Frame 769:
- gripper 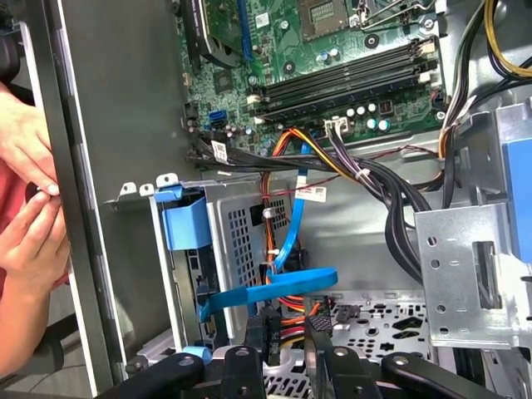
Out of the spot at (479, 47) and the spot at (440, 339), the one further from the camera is the spot at (479, 47).
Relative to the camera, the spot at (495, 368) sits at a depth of 16.1 centimeters.
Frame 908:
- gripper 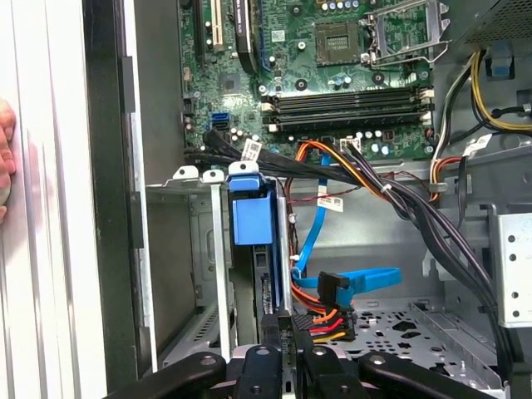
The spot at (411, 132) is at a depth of 31.8 centimeters.
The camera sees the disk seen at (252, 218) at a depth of 18.9 centimeters.
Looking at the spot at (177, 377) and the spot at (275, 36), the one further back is the spot at (275, 36).
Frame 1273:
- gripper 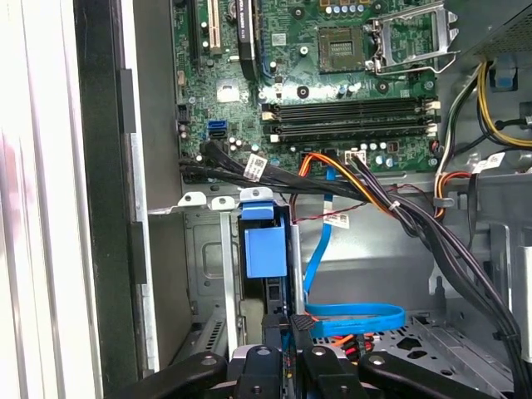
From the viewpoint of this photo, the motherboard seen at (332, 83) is 31.0 centimeters away.
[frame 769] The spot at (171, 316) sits 21.8 centimeters from the camera.
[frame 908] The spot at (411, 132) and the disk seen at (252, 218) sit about 21.2 centimeters from each other.
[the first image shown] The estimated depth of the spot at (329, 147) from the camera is 29.0 centimeters.
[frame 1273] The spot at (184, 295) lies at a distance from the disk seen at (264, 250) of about 16.4 centimeters.
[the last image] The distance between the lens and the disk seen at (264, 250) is 17.5 centimeters.
